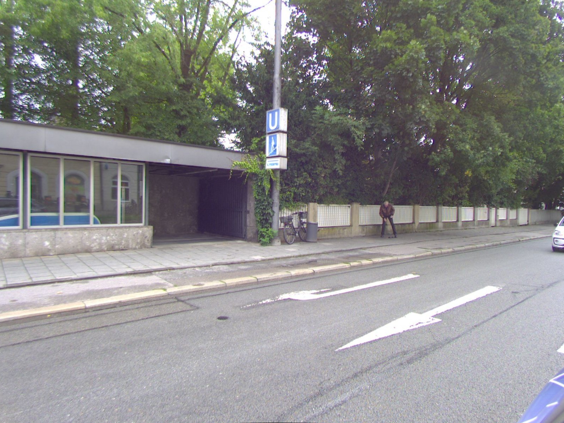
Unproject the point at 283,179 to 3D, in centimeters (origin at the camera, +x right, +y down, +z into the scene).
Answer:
(4, -115, 1291)

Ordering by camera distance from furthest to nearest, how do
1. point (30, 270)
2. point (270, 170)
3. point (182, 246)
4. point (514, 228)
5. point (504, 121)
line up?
point (514, 228), point (504, 121), point (270, 170), point (182, 246), point (30, 270)

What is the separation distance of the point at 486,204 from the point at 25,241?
2798cm

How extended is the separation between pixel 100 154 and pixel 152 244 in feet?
9.42

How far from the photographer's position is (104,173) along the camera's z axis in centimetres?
1295

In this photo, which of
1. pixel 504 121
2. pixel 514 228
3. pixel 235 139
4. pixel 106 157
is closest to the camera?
pixel 106 157

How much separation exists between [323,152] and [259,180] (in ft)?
10.4

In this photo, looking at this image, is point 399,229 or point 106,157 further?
point 399,229

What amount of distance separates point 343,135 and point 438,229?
9.96 m

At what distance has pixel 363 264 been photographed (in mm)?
9584

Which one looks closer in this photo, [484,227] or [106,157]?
[106,157]

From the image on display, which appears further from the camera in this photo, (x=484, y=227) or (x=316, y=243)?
(x=484, y=227)

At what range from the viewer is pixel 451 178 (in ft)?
68.2

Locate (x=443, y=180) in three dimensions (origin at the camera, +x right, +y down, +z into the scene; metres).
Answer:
(9.61, -1.76, 20.85)

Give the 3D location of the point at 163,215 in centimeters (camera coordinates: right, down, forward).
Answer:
(-492, 14, 1446)

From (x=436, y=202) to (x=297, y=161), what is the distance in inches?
468

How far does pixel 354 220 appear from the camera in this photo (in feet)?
51.8

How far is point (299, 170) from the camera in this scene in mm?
13374

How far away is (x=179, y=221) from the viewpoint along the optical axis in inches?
588

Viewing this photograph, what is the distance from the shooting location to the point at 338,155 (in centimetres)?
1579

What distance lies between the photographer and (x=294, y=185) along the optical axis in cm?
1326

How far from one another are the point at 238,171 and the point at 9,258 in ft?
23.9

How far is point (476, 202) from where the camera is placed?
24.8m
